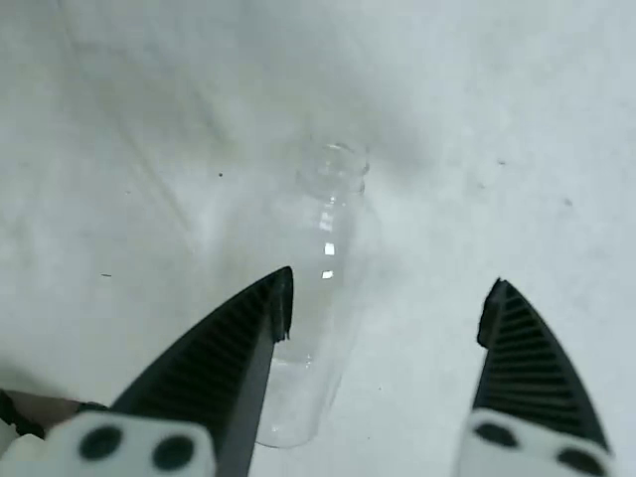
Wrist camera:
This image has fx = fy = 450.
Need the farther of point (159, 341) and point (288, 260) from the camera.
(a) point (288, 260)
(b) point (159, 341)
b
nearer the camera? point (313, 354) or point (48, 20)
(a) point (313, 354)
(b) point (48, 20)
b
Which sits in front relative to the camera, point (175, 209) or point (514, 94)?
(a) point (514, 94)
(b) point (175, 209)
a
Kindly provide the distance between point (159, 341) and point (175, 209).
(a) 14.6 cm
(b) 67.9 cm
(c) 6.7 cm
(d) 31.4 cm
c
